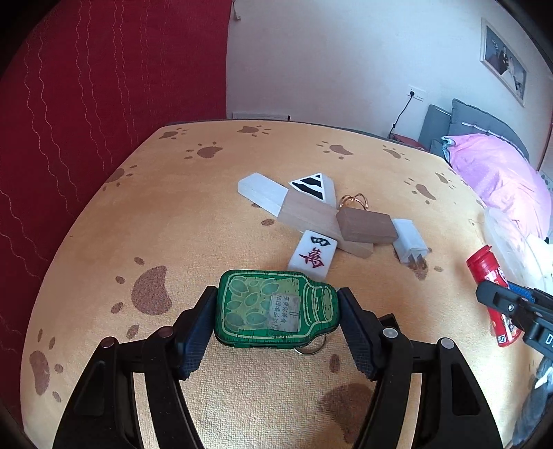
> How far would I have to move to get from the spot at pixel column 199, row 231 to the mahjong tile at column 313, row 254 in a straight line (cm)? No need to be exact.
They're about 10 centimeters apart.
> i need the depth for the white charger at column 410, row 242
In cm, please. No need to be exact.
17 centimeters from the camera.
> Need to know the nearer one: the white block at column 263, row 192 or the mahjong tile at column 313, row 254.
It looks like the mahjong tile is nearer.
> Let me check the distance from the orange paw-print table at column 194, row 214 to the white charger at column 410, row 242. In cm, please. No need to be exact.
Roughly 21 centimeters.
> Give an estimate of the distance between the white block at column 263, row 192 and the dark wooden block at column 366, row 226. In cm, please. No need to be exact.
~11 centimeters
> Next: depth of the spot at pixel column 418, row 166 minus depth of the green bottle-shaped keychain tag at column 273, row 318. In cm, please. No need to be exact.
The spot at pixel column 418, row 166 is 26 centimeters farther back.
